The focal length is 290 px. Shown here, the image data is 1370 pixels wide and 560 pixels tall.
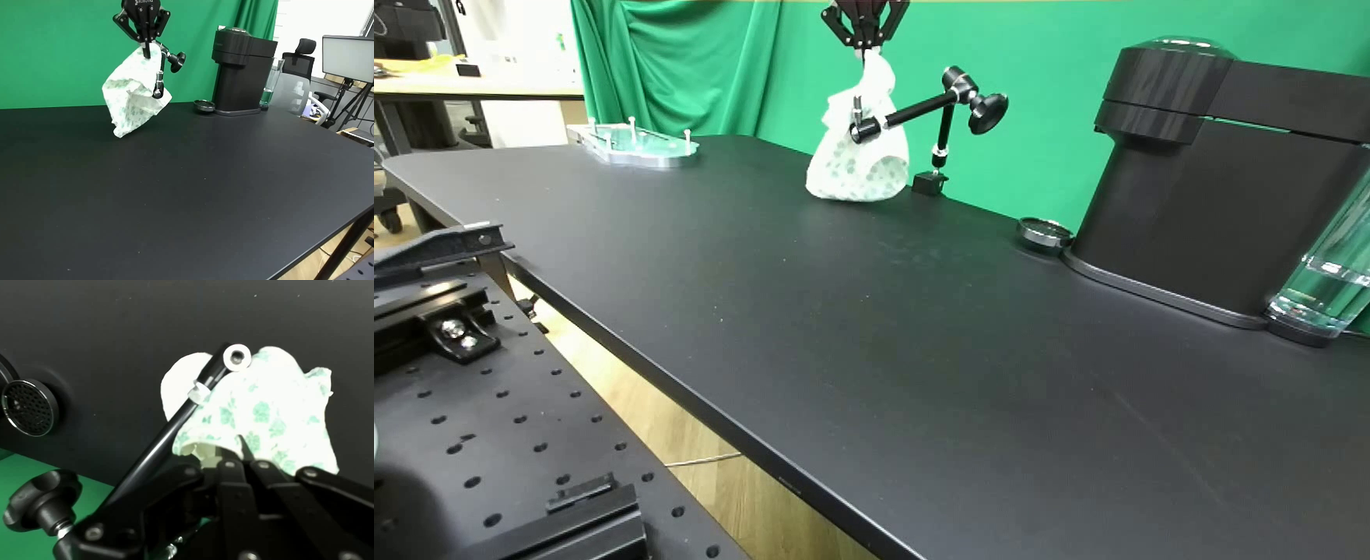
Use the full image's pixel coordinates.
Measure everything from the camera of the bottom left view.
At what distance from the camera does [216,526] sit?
91 millimetres

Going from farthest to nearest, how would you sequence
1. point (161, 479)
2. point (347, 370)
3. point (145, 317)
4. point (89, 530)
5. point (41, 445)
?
point (41, 445), point (145, 317), point (347, 370), point (161, 479), point (89, 530)

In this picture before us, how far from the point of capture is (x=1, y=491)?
663 mm

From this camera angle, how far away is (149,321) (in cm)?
36.3

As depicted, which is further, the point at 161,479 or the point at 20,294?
the point at 20,294

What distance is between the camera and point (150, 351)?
1.239ft

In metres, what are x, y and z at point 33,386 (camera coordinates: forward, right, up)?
(0.407, -0.222, 0.048)

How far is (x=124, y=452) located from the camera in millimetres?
455

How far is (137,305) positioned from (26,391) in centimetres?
20.9

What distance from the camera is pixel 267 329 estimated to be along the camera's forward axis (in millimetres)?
337

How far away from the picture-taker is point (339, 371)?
1.103 ft

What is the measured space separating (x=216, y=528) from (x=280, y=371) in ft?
0.352

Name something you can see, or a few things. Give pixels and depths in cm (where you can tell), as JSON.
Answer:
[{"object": "rod", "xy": [158, 443]}, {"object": "cloth", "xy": [272, 412], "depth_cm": 15.9}]

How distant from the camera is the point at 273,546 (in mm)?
84

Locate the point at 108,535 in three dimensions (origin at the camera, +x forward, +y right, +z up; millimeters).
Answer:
(84, -24, -34)

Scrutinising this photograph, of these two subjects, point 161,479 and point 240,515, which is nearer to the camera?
point 240,515

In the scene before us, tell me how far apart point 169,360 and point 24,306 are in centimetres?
21.8

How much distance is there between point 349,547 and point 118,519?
65 mm
